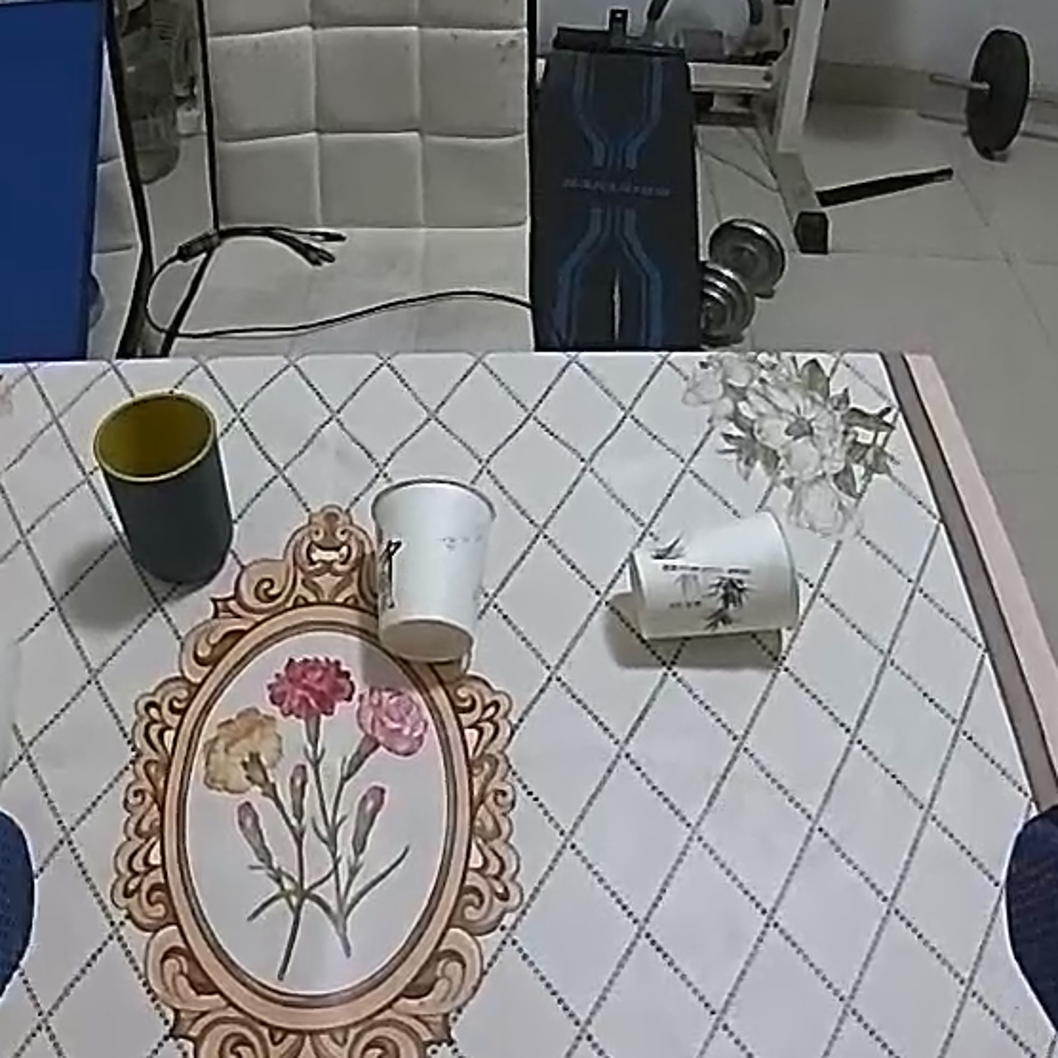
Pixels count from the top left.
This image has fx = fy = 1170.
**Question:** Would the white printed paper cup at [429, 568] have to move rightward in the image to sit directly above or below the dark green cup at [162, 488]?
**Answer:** No

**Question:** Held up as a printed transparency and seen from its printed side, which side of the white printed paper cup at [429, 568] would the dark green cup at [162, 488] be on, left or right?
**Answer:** Left

